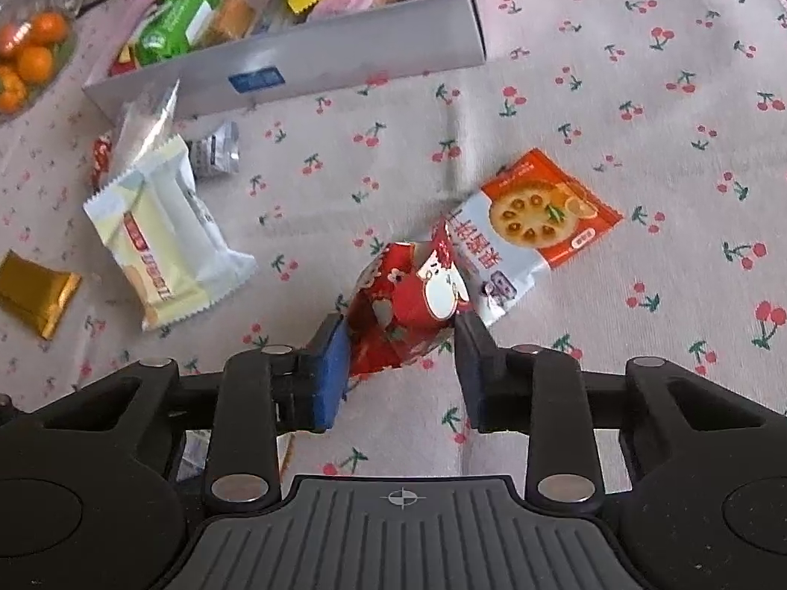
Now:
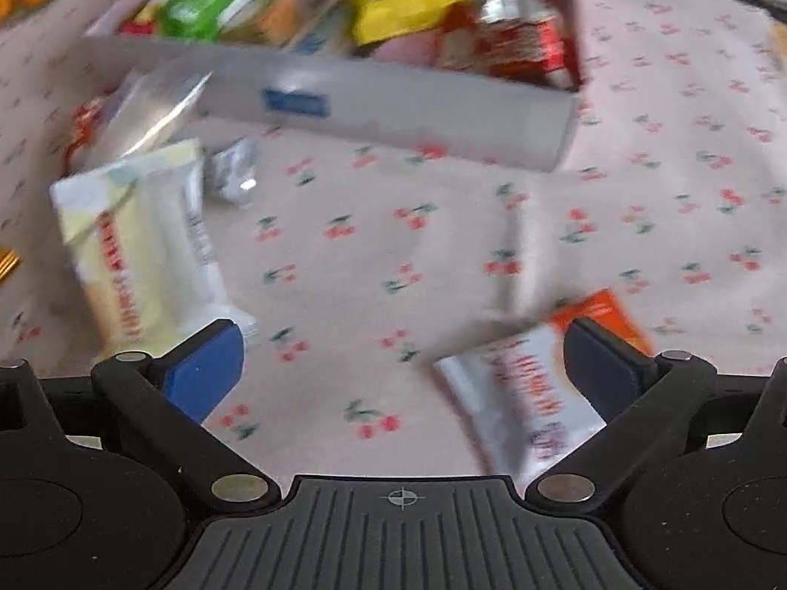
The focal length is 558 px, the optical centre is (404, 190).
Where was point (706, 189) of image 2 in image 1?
[636, 33]
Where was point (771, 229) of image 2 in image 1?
[708, 50]
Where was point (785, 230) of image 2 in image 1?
[724, 48]
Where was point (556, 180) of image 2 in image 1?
[488, 68]
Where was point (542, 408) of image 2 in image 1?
[484, 262]
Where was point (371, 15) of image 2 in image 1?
out of view
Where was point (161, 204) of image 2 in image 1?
[165, 190]
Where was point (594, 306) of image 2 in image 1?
[523, 165]
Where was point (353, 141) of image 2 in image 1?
[313, 94]
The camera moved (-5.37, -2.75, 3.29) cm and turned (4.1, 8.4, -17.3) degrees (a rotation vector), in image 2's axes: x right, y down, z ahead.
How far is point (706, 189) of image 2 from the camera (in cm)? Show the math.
Same point in image 1: (636, 33)
Lens distortion: too large to triangulate
Estimated depth ~ 24.3 cm
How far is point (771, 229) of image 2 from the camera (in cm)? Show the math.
Same point in image 1: (708, 50)
Lens distortion: too large to triangulate
Estimated depth ~ 22.6 cm
